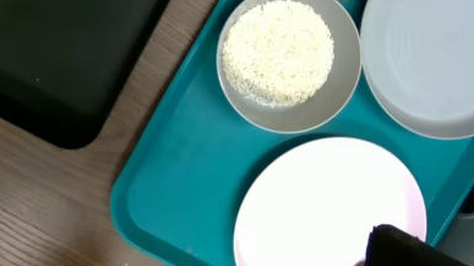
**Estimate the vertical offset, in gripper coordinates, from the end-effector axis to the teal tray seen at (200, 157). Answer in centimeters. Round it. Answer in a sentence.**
Move the gripper 14 cm down.

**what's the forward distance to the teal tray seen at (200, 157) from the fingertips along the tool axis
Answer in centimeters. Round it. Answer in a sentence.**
I'd say 24 cm.

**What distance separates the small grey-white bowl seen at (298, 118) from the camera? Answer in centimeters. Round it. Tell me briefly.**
Maybe 35 cm.

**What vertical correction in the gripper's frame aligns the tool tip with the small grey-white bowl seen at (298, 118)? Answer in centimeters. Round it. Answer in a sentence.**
Shift 10 cm down.

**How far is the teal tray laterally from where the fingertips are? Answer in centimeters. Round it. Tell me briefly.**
From here, 2 cm right.

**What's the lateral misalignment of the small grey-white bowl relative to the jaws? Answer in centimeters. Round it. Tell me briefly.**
11 cm right or so.

